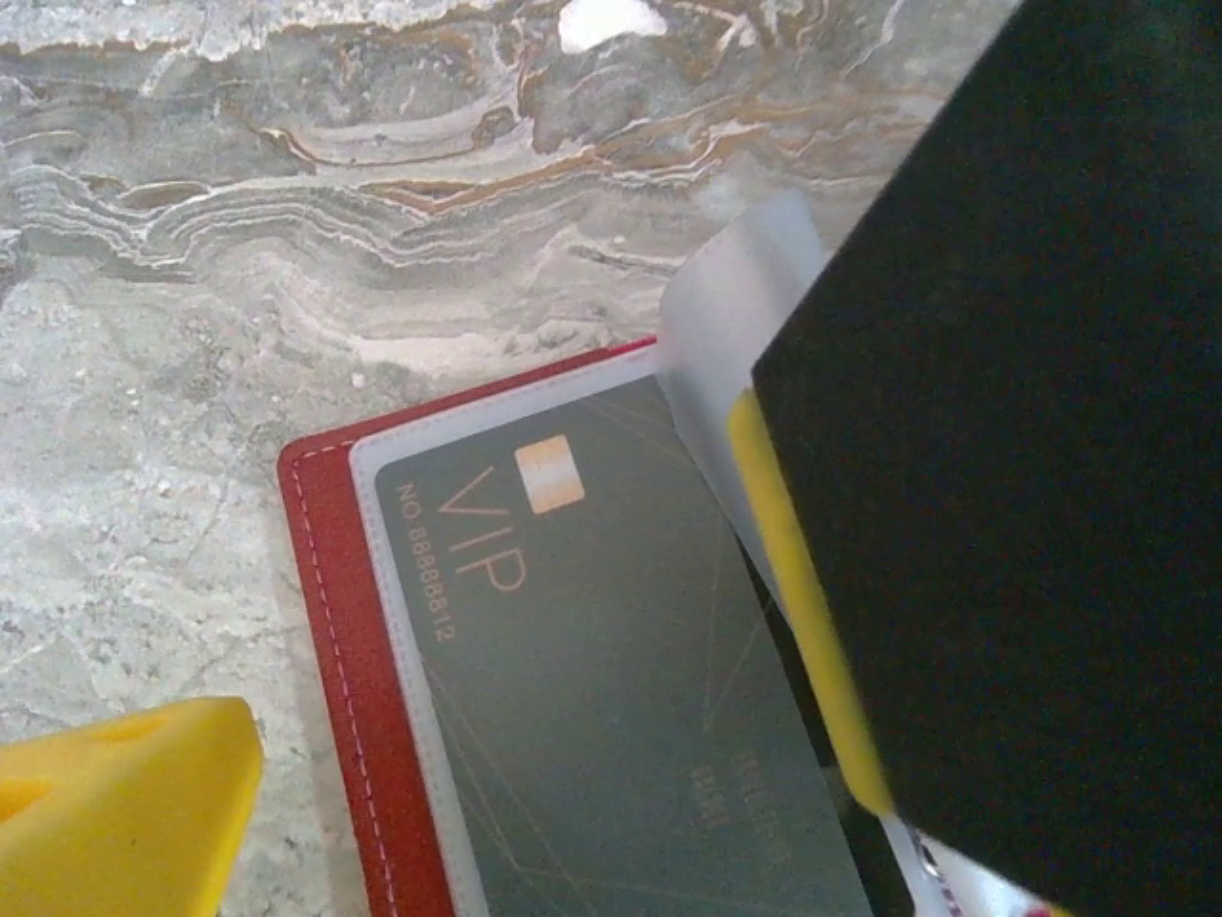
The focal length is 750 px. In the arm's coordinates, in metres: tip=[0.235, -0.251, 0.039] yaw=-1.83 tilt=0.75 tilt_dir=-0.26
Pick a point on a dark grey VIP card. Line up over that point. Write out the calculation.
Dark grey VIP card: at (611, 688)
Spot straight below the gripper: (630, 736)
Error right in the image ~ -0.003 m
Error up in the image ~ 0.007 m
Image right, in the arm's axes = (cos(yaw), sin(yaw)) = (cos(-1.83), sin(-1.83)) = (-0.256, -0.967)
Image up, in the arm's axes = (-sin(yaw), cos(yaw)) = (0.967, -0.256)
Move = error right * image right + error up * image up = -0.003 * (-0.256, -0.967) + 0.007 * (0.967, -0.256) = (0.008, 0.001) m
Target = tip + move = (0.235, -0.251) + (0.008, 0.001) = (0.243, -0.250) m
Length of the move = sqrt(0.008**2 + 0.001**2) = 0.008 m
Lined up before moving (within 0.02 m)? 0.008 < 0.02, so yes
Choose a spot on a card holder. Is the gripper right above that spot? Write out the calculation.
Card holder: at (333, 575)
Spot straight below the gripper: (630, 736)
Error right in the image ~ -0.046 m
Error up in the image ~ 0.023 m
Image right, in the arm's axes = (cos(yaw), sin(yaw)) = (cos(-1.83), sin(-1.83)) = (-0.256, -0.967)
Image up, in the arm's axes = (-sin(yaw), cos(yaw)) = (0.967, -0.256)
Move = error right * image right + error up * image up = -0.046 * (-0.256, -0.967) + 0.023 * (0.967, -0.256) = (0.034, 0.039) m
Target = tip + move = (0.235, -0.251) + (0.034, 0.039) = (0.269, -0.212) m
Length of the move = sqrt(0.034**2 + 0.039**2) = 0.052 m
Lined up (within 0.02 m)? 0.052 >= 0.02, so no
